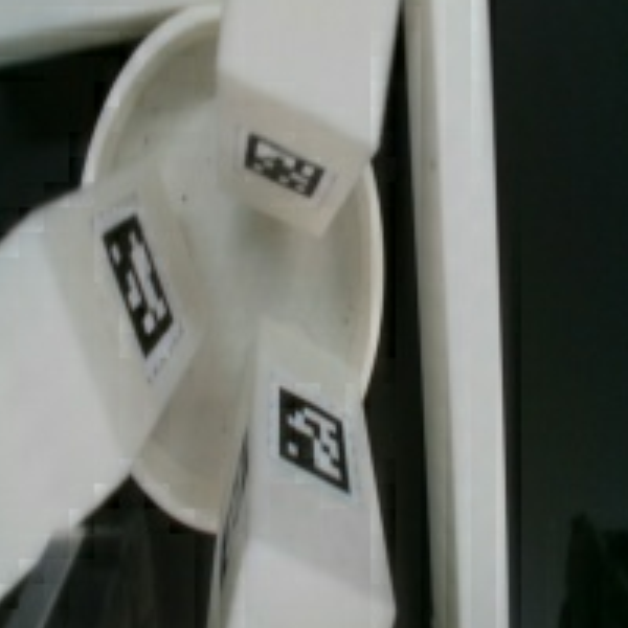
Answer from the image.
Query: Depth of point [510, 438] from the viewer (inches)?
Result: About 8.6 inches
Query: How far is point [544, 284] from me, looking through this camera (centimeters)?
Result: About 21.4 centimeters
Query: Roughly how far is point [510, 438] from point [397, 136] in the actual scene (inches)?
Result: About 3.6 inches
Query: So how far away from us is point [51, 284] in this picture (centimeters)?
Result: About 9.5 centimeters
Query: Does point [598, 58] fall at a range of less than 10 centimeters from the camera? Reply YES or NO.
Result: NO
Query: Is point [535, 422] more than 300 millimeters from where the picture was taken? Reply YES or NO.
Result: NO
